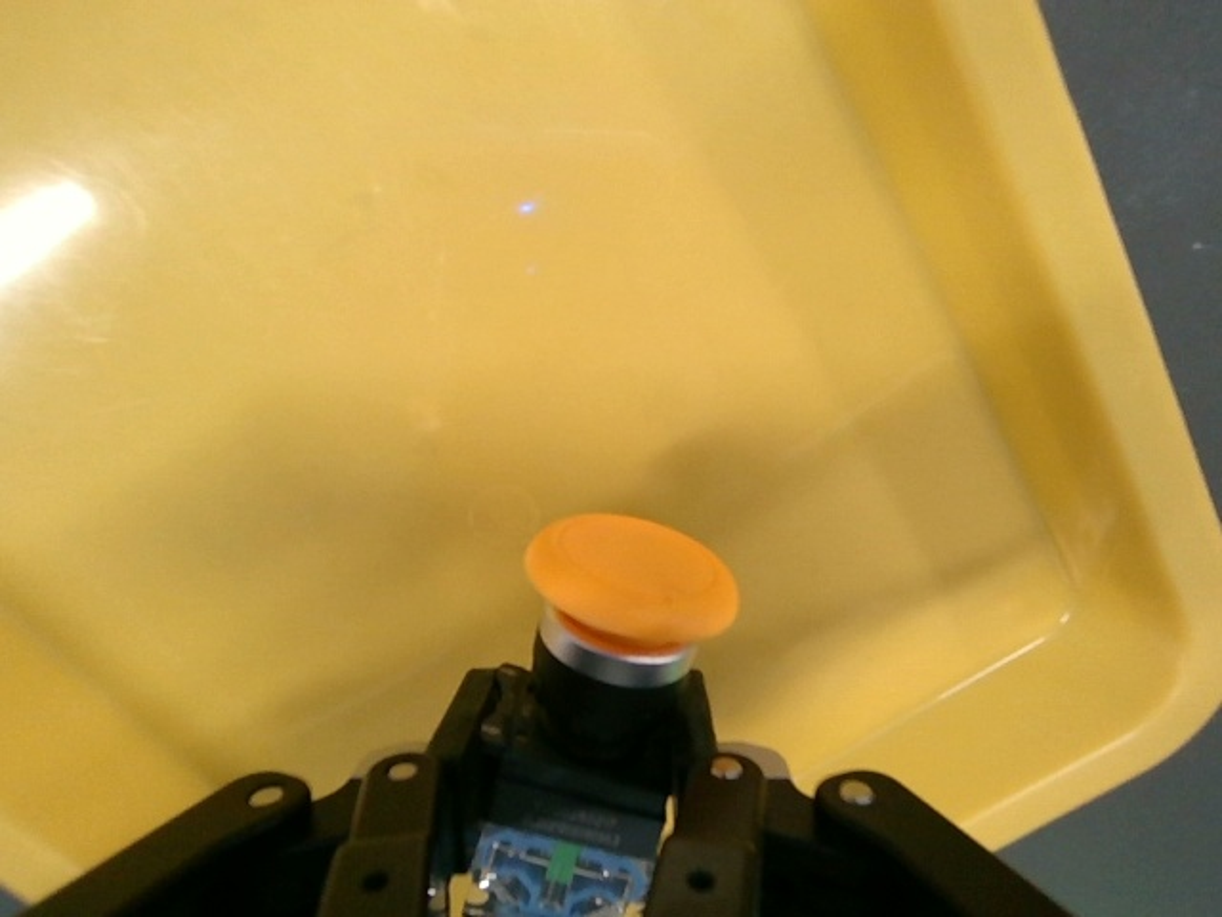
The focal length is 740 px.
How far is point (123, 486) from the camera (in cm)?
16.2
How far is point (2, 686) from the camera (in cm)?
16.4
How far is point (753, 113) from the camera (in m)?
0.147
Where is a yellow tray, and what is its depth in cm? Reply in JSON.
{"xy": [384, 287], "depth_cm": 15.2}
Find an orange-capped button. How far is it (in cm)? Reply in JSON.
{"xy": [631, 577], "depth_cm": 13.4}
